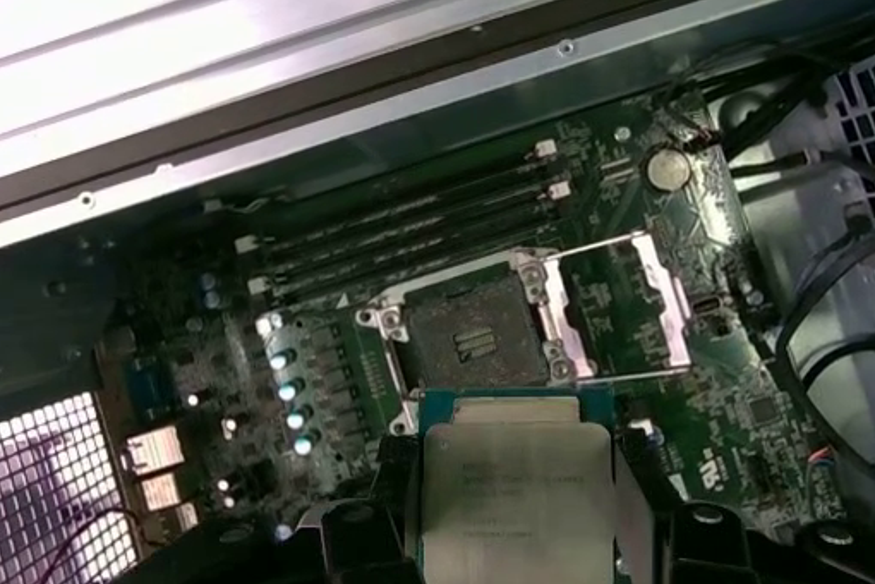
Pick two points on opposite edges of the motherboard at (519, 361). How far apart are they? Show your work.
Actual size: about 30.2 cm
Opposite edges: (129, 455), (770, 302)
Apparent size = sqrt((770 - 129)^2 + (455 - 302)^2) = 659 px
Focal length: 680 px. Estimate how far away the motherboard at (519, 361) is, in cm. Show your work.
Distance = focal length * actual size / apparent size = 680 * 30.2 / 659 = 31.2 cm
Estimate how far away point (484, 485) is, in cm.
15.2
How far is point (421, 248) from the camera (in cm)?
32.9
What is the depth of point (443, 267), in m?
0.329
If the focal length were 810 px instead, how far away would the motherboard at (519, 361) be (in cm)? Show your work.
Distance = focal length * actual size / apparent size = 810 * 30.2 / 659 = 37.1 cm
